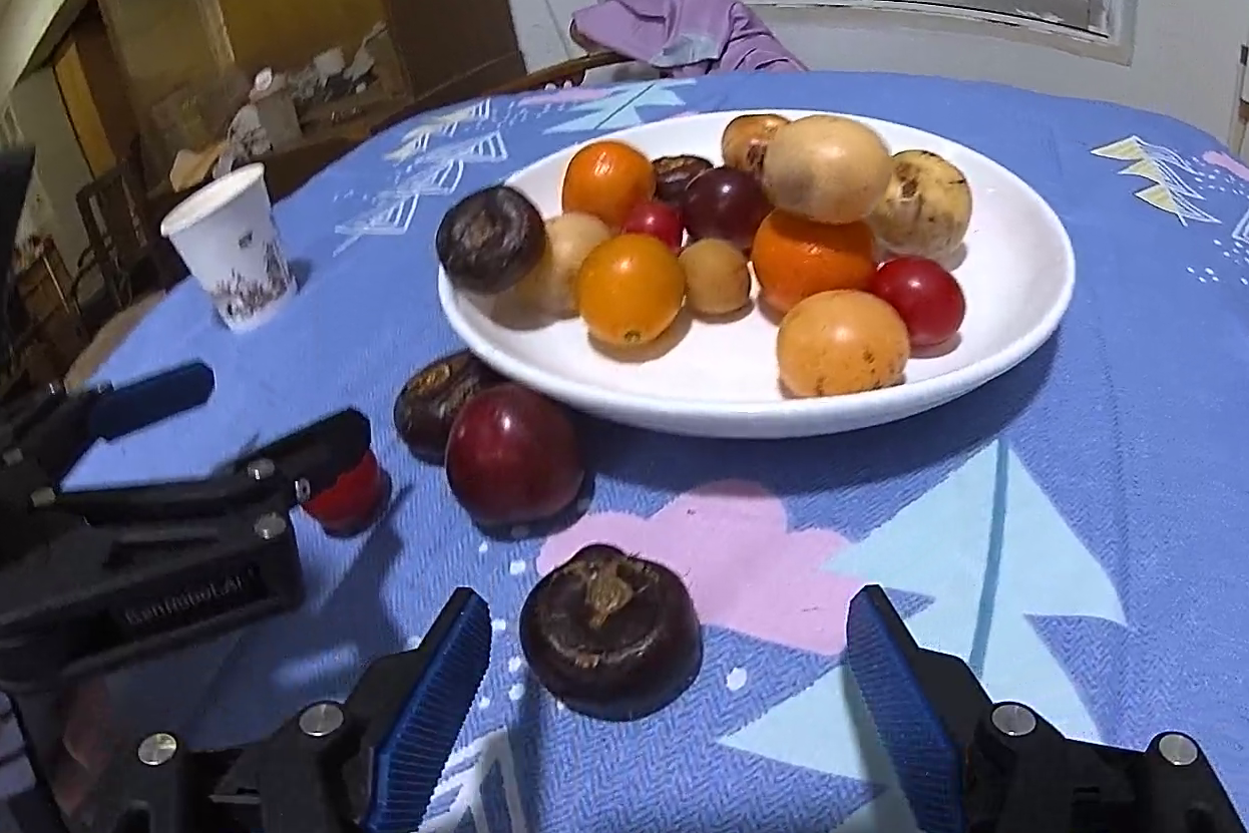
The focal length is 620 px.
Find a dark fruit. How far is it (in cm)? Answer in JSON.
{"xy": [608, 629], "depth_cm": 13.0}
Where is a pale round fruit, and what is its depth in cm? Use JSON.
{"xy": [843, 344], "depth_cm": 16.4}
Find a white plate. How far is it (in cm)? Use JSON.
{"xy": [715, 384], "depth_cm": 19.9}
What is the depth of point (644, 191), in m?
0.255
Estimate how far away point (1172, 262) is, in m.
0.240
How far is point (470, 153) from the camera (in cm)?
43.9
